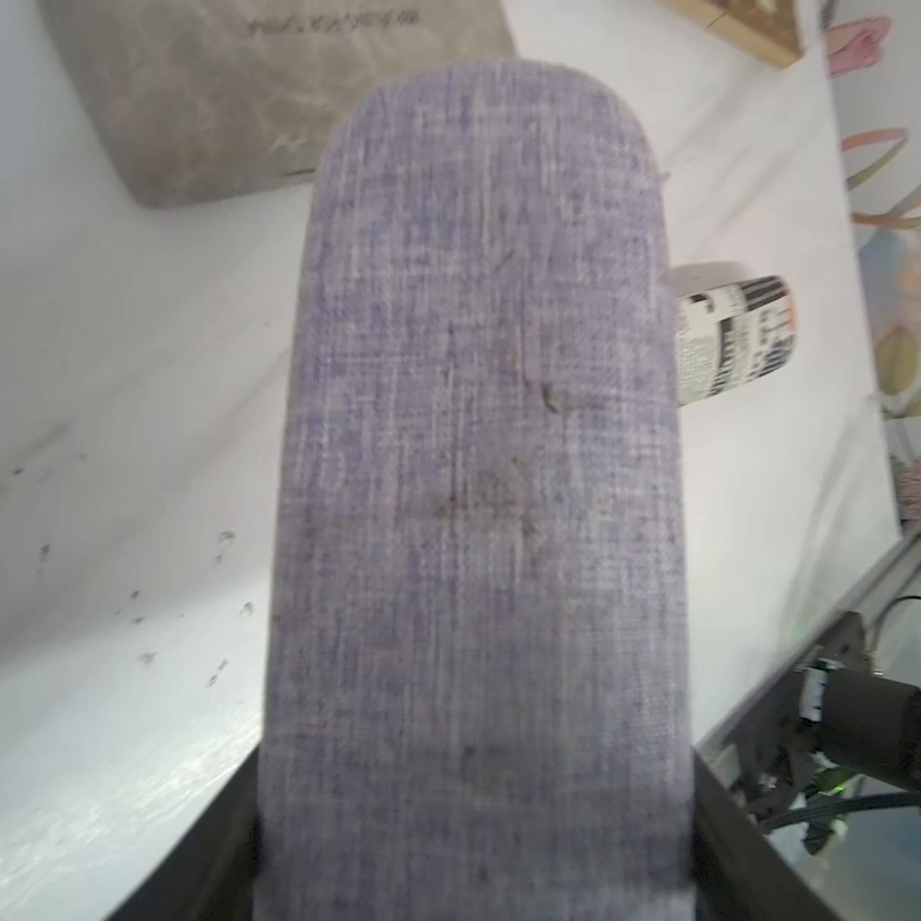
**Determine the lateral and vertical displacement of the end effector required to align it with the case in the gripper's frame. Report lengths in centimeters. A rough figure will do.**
0 centimeters to the right and 5 centimeters up

